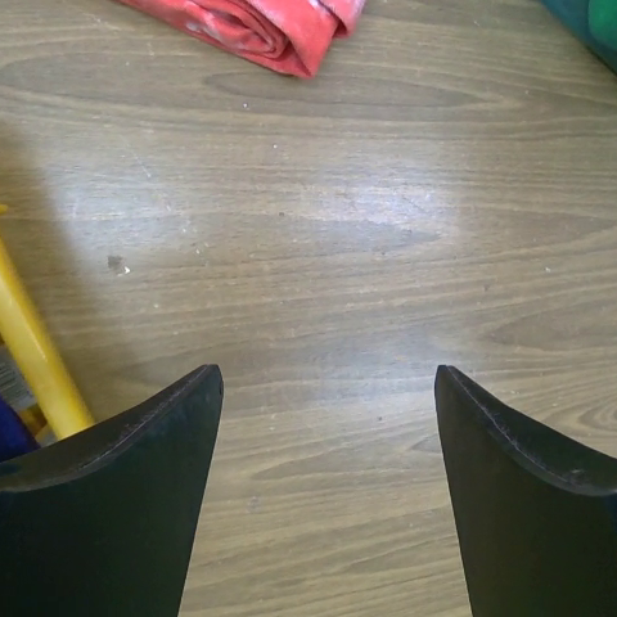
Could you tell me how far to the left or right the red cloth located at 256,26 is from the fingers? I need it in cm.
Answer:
3.6 centimeters left
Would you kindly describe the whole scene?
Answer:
The camera looks down at a mostly bare wood-grain surface, with two dark gripper fingers at the bottom. A rolled red cloth lies at the top, a yellow bar-like object is on the left, and part of a green object shows in the top right corner.
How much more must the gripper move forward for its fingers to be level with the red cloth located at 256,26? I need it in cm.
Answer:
16.9 centimeters
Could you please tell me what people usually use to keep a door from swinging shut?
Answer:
A doorstop
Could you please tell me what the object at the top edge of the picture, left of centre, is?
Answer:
It is a rolled-up red cloth with a pale pattern.
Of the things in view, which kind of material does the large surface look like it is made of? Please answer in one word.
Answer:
Wood
